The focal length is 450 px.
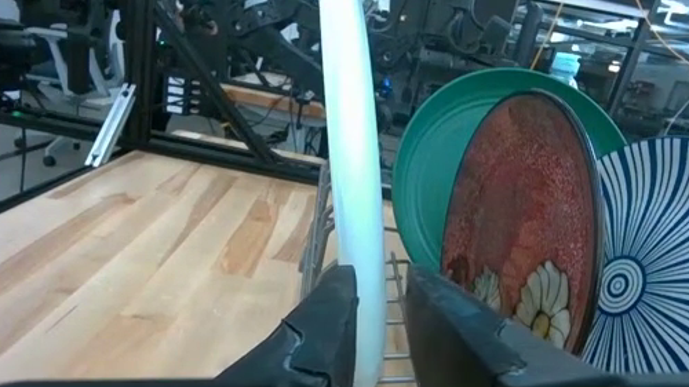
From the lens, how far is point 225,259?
18.47 inches

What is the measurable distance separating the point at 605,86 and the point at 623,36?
0.47 m

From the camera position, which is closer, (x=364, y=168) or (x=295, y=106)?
(x=364, y=168)

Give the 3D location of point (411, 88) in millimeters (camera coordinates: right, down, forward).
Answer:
(105, -163, 706)

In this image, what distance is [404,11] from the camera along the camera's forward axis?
68.1cm

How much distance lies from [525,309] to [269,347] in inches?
9.16

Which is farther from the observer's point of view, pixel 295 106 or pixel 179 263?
pixel 295 106

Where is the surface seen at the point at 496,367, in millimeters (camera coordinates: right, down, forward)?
(21, 24, 60)

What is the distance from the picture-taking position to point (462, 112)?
442 mm

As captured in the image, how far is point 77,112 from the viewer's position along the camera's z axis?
0.76 meters

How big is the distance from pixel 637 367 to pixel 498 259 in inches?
4.06

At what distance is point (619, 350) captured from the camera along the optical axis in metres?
0.28

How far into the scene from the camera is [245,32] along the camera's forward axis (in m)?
0.74

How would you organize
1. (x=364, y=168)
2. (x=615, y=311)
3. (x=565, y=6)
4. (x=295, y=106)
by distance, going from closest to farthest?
1. (x=364, y=168)
2. (x=615, y=311)
3. (x=295, y=106)
4. (x=565, y=6)

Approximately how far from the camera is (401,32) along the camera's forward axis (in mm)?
687

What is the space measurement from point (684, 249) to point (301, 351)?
0.982 ft

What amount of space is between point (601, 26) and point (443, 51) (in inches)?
170.83

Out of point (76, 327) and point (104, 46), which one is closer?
point (76, 327)

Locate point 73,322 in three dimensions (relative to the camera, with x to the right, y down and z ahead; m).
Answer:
(-0.204, 0.097, 0.336)

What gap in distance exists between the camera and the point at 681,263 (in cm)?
27.0

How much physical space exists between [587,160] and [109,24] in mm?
721

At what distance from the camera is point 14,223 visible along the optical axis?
453 millimetres

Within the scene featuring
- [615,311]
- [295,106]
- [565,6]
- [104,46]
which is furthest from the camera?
[565,6]
